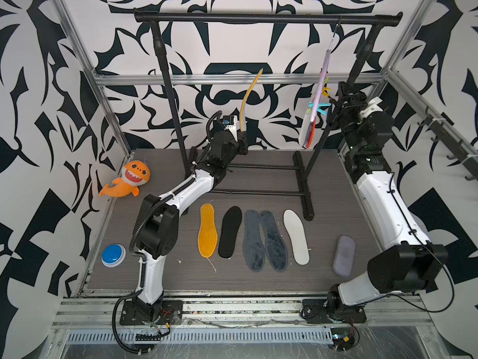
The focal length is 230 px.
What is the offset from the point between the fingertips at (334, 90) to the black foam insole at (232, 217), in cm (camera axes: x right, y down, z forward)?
-29.9, 43.5, 29.9
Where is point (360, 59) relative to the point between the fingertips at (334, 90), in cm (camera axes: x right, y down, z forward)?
5.0, -7.0, -4.3
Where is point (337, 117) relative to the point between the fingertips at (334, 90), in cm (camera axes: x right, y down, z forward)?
-1.3, 9.3, -4.4
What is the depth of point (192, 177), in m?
0.62
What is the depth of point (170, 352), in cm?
68.8
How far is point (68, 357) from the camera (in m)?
0.68
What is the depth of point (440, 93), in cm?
71.5
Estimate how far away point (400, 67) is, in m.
0.89
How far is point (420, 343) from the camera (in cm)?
71.4
